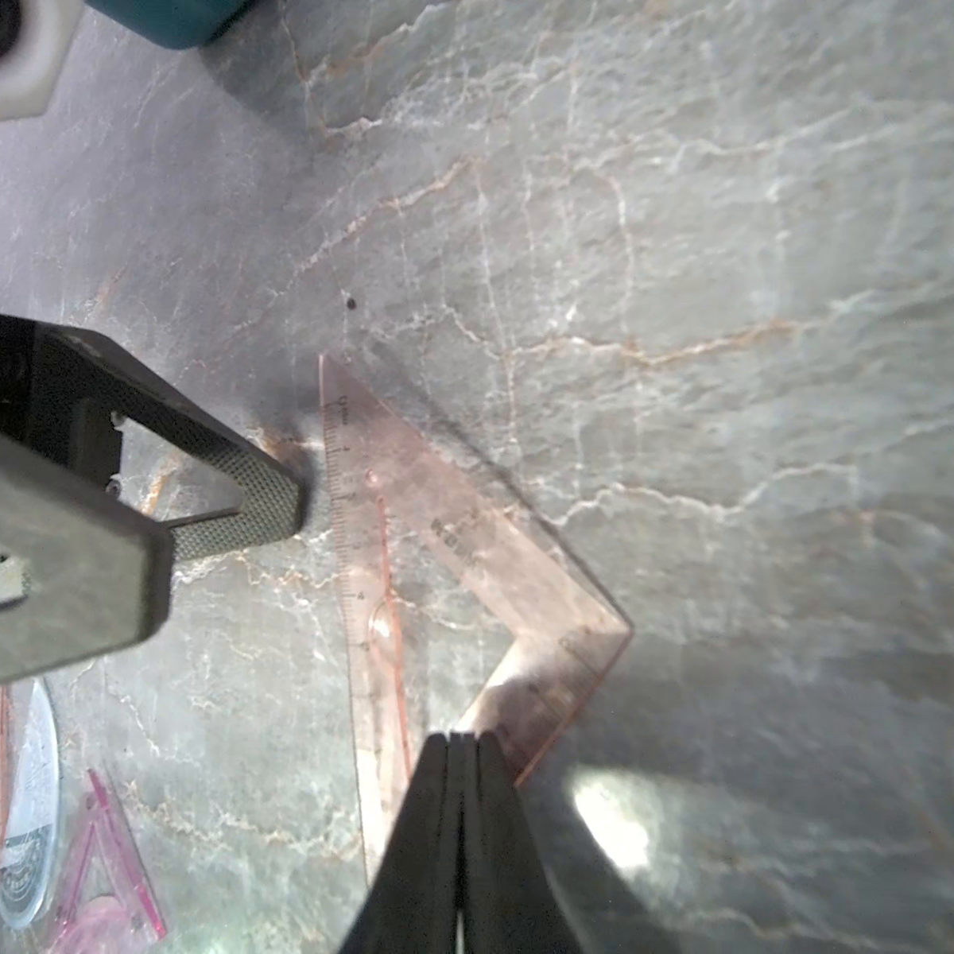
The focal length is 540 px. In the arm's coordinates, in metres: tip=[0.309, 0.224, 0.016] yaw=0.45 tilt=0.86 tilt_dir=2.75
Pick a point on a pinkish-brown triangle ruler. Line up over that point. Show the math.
Pinkish-brown triangle ruler: at (471, 545)
Spot straight below the gripper: (486, 754)
Offset right in the picture ≈ -0.002 m
Offset up in the picture ≈ 0.037 m
Picture right, in the arm's axes = (cos(yaw), sin(yaw)) = (cos(0.45), sin(0.45)) = (0.900, 0.435)
Picture up, in the arm's axes = (-sin(yaw), cos(yaw)) = (-0.435, 0.900)
Move = offset right · picture right + offset up · picture up = -0.002 · (0.900, 0.435) + 0.037 · (-0.435, 0.900) = (-0.018, 0.032) m
Target = tip + move = (0.309, 0.224) + (-0.018, 0.032) = (0.291, 0.256) m
Length of the move = √((-0.018)² + 0.032²) = 0.037 m
Already lined up (within 0.02 m)? 0.037 ≥ 0.02, so no
